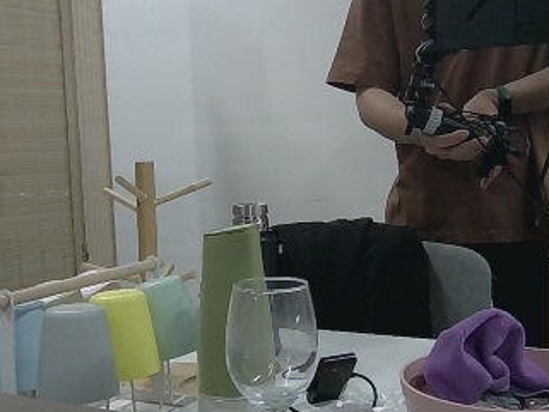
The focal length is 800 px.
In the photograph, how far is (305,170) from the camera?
2.602 metres

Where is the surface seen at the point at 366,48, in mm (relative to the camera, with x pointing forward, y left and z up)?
(1483, -172, 292)

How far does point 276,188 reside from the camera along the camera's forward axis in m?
2.655

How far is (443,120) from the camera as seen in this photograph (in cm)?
119.8

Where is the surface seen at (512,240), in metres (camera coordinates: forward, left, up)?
(1.399, -0.423, -0.061)

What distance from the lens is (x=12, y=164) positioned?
1869mm

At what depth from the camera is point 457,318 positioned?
4.312ft

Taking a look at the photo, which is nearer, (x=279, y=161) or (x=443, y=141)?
(x=443, y=141)

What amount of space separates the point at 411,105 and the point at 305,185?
141.4 centimetres

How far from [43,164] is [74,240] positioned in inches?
8.14

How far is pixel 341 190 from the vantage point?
2.551 metres

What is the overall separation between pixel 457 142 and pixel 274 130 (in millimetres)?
1352

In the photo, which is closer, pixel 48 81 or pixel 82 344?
pixel 82 344

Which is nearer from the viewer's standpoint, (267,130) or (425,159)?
(425,159)

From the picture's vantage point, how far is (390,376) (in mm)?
1008

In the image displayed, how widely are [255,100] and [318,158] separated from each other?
0.299 metres

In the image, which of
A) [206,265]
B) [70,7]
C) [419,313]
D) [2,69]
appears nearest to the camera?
[206,265]

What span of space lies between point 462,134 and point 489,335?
651 mm

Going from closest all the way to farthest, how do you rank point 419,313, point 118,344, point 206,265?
1. point 206,265
2. point 118,344
3. point 419,313

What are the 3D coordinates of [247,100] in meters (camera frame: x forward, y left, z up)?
(2.679, 0.090, 0.354)

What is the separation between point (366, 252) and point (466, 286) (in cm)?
17.4

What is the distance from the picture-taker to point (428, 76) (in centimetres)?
119.1

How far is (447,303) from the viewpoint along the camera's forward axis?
1.323 meters
